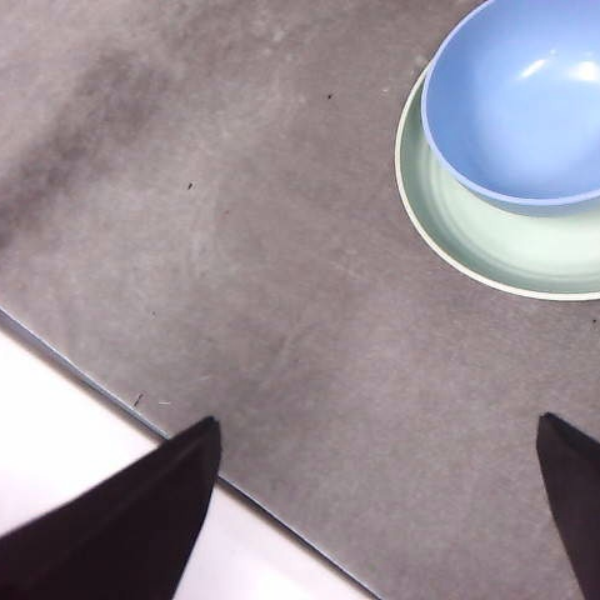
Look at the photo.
**Question:** Do you need to move left to be aligned with the blue bowl at pixel (556,100)? (Y/N)
**Answer:** N

**Question:** How far forward until the jaws are level with the blue bowl at pixel (556,100)?
**Answer:** To be level with the blue bowl at pixel (556,100), the gripper must still advance 26.1 cm.

